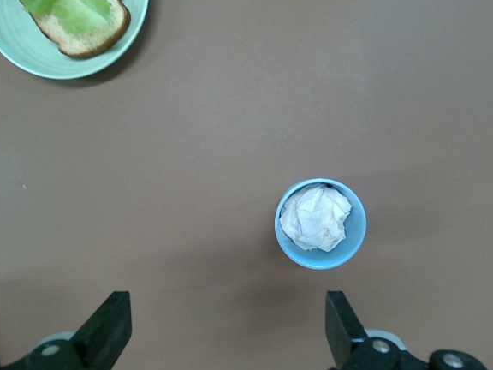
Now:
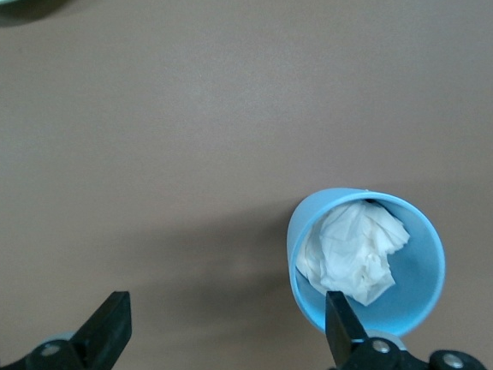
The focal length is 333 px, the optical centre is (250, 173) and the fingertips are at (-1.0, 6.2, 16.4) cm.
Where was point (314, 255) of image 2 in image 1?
[294, 223]
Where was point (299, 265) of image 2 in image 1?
[285, 229]
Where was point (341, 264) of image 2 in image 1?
[311, 227]
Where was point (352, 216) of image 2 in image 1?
[316, 195]
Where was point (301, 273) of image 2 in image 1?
[288, 236]
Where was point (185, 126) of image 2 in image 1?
[207, 145]
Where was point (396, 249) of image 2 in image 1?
[346, 216]
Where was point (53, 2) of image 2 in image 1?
[117, 68]
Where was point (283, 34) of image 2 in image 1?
[270, 78]
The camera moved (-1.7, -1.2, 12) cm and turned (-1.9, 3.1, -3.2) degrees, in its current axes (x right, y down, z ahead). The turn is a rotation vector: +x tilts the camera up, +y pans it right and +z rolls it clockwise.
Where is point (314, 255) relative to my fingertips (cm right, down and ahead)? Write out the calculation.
Same point in image 1: (294, 223)
Lens distortion: small
Corrected for the turn = (294, 223) rotated by (1.9, -3.1, 3.2) degrees = (273, 213)
Parallax in y = 213 - 255 = -42 px
Pixels from centre = 213 - 173 = 40 px
Depth = (focal length × move down - pixels from centre × move ahead) / parallax = (333 × (-1.2) - 40 × 12) / (-42) = (-399.6 - 480) / (-42) = -879.6 / (-42) = 20.9 cm
Right of the camera = (x - centre x) × depth / focal length = (314 - 250) × 20.9 / 333 = 4.0 cm
Down from the camera = (y - centre y) × depth / focal length = (255 - 173) × 20.9 / 333 = 5.1 cm
From the fingertips = (right, down, depth) - fingertips = (4.0, 5.1, 20.9) - (-1.0, 6.2, 16.4) = (5.0, -1.1, 4.5) cm
Between the fingers? no
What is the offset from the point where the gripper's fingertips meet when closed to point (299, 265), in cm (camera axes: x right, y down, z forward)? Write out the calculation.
Same point in image 1: (285, 229)
Lens distortion: small
Corrected for the turn = (285, 229) rotated by (1.9, -3.1, 3.2) degrees = (264, 219)
Parallax in y = 219 - 265 = -46 px
Pixels from centre = 219 - 173 = 46 px
Depth = (focal length × move down - pixels from centre × move ahead) / parallax = (333 × (-1.2) - 46 × 12) / (-46) = (-399.6 - 552) / (-46) = -951.6 / (-46) = 20.7 cm
Right of the camera = (x - centre x) × depth / focal length = (299 - 250) × 20.7 / 333 = 3.0 cm
Down from the camera = (y - centre y) × depth / focal length = (265 - 173) × 20.7 / 333 = 5.7 cm
From the fingertips = (right, down, depth) - fingertips = (3.0, 5.7, 20.7) - (-1.0, 6.2, 16.4) = (4.0, -0.5, 4.3) cm
Between the fingers? no
